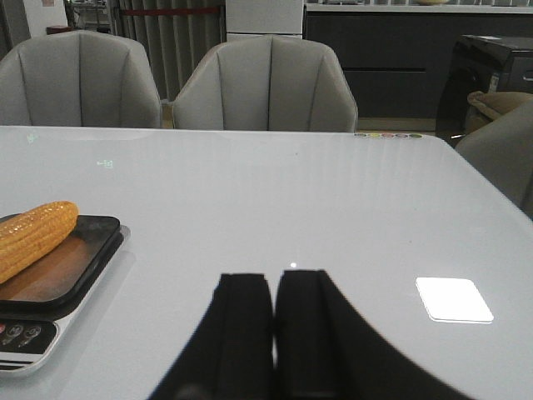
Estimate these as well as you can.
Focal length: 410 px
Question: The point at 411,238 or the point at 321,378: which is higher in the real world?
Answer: The point at 321,378

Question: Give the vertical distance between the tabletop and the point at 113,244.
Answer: 1.3 inches

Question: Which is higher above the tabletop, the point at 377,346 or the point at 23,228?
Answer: The point at 377,346

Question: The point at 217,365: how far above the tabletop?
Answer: 8.1 inches

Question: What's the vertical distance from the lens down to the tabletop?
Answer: 10.4 inches

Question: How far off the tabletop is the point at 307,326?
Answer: 7.9 inches

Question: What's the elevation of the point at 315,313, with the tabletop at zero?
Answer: 7.8 inches

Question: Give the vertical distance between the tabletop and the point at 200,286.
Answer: 0.0 inches

